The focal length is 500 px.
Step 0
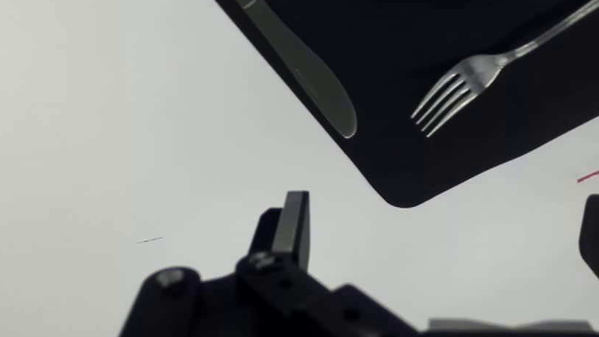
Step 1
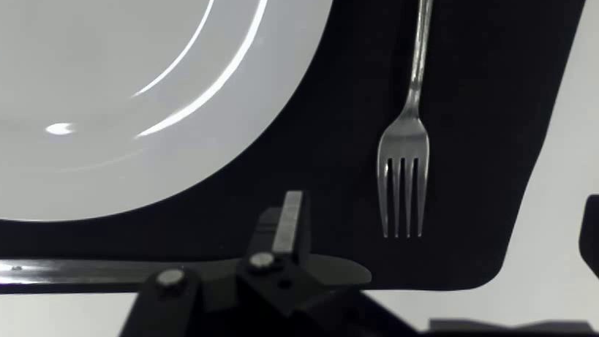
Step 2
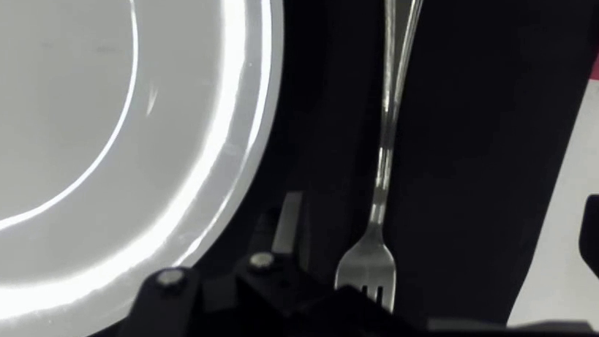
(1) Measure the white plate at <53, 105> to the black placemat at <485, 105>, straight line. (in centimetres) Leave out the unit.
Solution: 15.0
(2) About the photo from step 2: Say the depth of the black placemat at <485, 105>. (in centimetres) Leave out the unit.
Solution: 18.3
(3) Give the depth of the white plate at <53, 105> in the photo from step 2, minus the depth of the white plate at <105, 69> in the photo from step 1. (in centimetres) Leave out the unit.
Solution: -4.4
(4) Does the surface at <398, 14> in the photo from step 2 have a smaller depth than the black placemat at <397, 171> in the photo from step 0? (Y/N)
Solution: Y
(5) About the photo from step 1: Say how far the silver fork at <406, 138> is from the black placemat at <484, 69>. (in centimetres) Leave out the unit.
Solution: 4.9
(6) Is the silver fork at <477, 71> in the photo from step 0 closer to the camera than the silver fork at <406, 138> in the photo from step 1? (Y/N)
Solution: N
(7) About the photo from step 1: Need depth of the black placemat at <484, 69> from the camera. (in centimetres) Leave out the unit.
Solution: 22.9
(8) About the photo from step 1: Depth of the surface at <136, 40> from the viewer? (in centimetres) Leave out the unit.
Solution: 20.9
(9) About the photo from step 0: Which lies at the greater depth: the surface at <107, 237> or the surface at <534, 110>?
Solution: surface at <107, 237>
